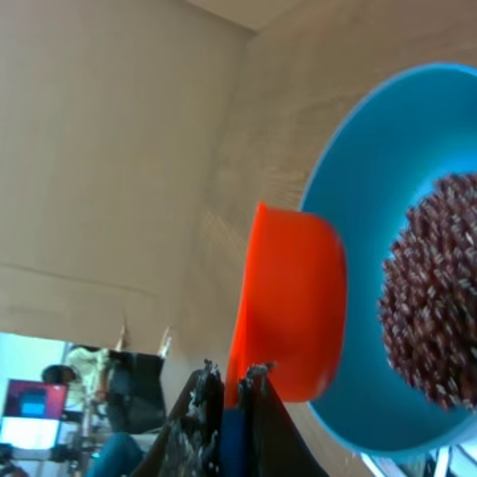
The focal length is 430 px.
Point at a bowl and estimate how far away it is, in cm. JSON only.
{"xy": [441, 123], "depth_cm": 21.5}
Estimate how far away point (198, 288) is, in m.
0.859
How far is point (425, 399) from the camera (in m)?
0.212
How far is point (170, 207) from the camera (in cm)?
96.4
